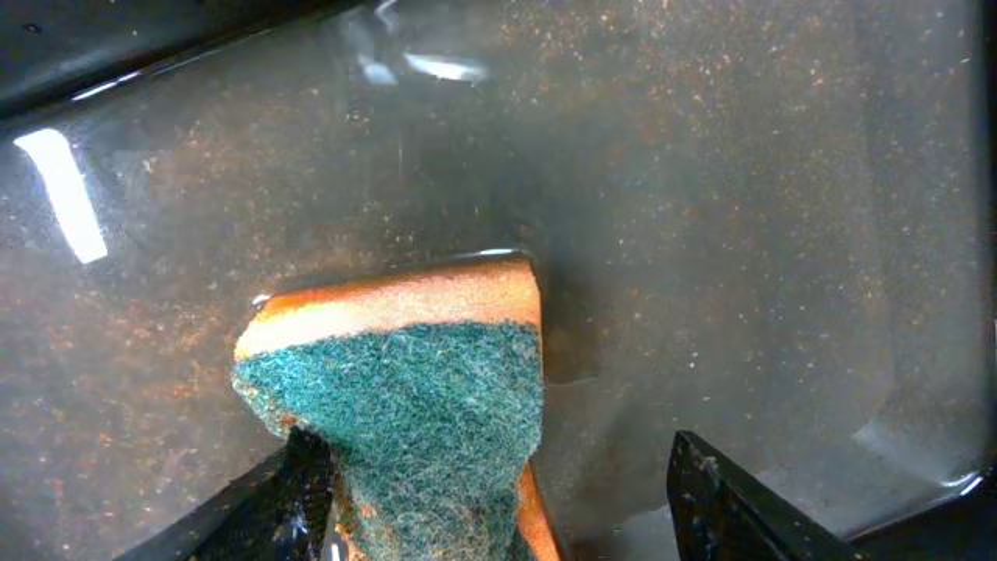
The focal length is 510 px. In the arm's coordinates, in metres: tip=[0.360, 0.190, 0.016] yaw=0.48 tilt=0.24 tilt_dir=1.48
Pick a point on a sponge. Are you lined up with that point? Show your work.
Sponge: pixel (390, 360)
Where the gripper would land: (494, 461)
Offset right in the picture ≈ -0.018 m
Offset up in the picture ≈ 0.023 m
Picture right, in the arm's axes = (cos(yaw), sin(yaw)) = (cos(0.48), sin(0.48)) = (0.887, 0.462)
Picture up, in the arm's axes = (-sin(yaw), cos(yaw)) = (-0.462, 0.887)
Move = offset right · picture right + offset up · picture up = -0.018 · (0.887, 0.462) + 0.023 · (-0.462, 0.887) = (-0.027, 0.012) m
New position = tip + move = (0.360, 0.190) + (-0.027, 0.012) = (0.333, 0.202) m
Length of the move = √((-0.027)² + 0.012²) = 0.030 m
Lined up (within 0.02 m)? 0.030 ≥ 0.02, so no
